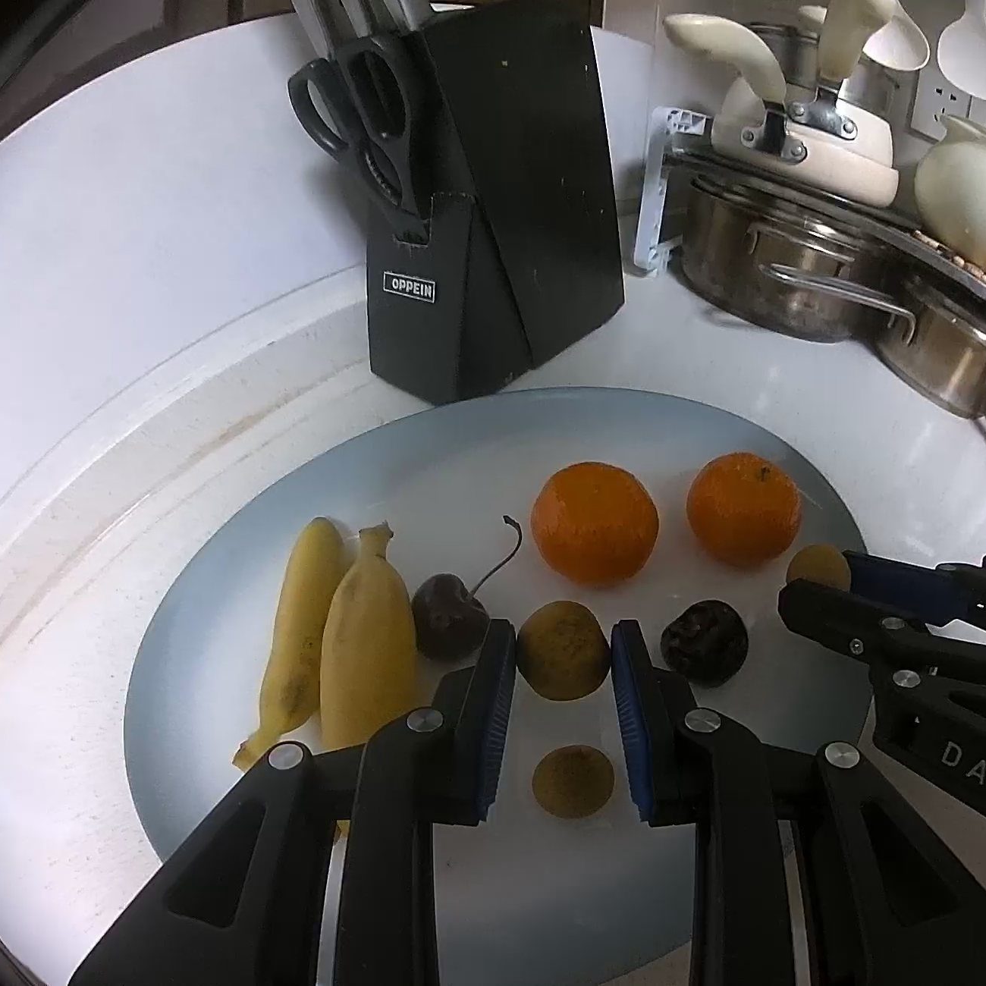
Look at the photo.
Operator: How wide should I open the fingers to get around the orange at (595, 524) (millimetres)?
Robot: 45 millimetres
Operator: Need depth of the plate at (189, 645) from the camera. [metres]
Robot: 0.134 metres
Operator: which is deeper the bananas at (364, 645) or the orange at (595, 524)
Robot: The orange
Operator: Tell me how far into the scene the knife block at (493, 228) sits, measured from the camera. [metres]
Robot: 0.182 metres
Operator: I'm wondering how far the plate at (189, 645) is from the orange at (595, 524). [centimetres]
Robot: 16.6 centimetres
